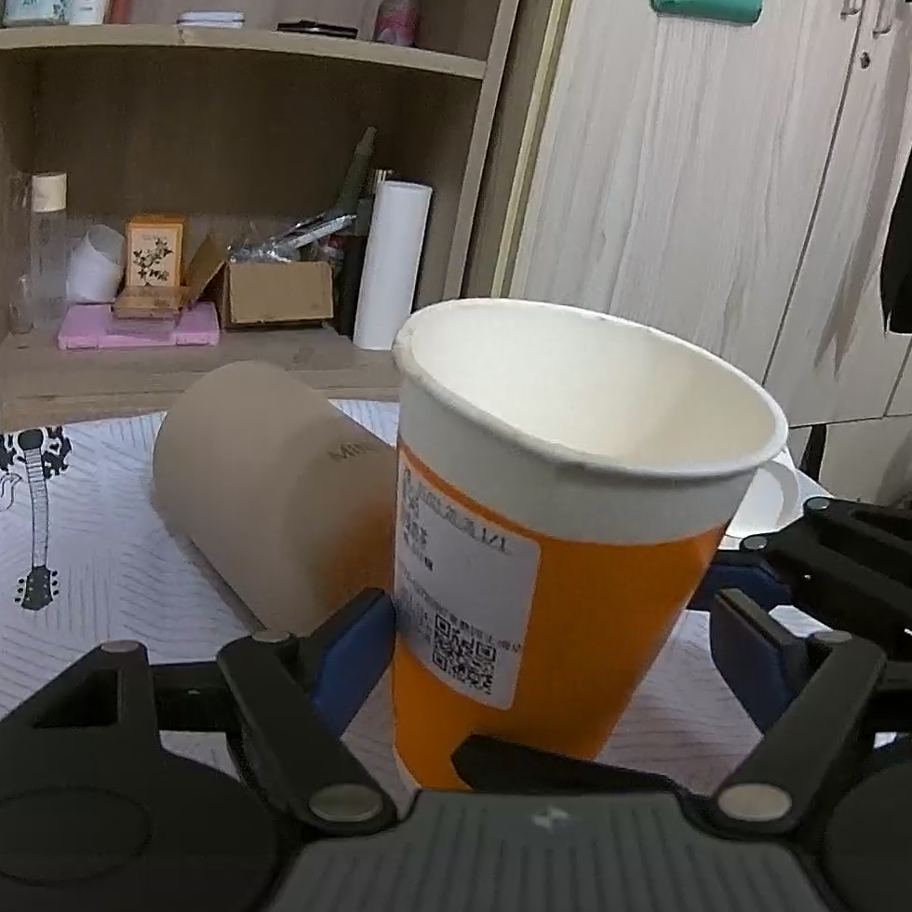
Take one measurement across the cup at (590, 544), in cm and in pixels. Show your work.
Physical size ≈ 6.2 cm
Opposite edges: (397, 544), (717, 545)
Size in pixels = √((717 - 397)² + (545 - 544)²) = 320 px
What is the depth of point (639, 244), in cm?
67.0
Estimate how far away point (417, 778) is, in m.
0.169
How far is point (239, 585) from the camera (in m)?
0.209
